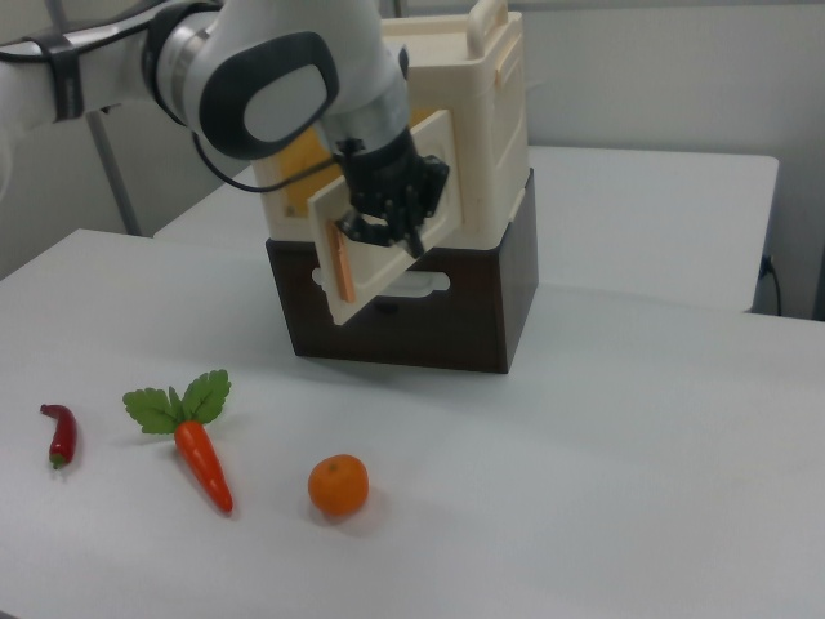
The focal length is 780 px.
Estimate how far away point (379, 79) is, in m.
0.641
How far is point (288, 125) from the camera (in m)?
0.592
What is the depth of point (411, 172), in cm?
72.7
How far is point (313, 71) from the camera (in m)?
0.581
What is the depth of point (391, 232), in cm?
80.2
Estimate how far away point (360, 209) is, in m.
0.752
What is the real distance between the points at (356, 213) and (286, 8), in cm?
23.6
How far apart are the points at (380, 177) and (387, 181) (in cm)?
0.8
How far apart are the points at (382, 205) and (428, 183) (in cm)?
6.4
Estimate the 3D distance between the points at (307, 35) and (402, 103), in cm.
12.3
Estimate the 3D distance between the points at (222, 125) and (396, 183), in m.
0.195
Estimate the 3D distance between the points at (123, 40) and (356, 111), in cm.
19.0
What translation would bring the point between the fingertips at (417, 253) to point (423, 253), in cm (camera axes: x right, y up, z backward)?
0.7, -0.1, 1.0
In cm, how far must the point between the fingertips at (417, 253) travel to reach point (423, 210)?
5.9
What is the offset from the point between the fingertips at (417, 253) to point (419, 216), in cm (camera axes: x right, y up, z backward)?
0.2, 3.5, 4.8
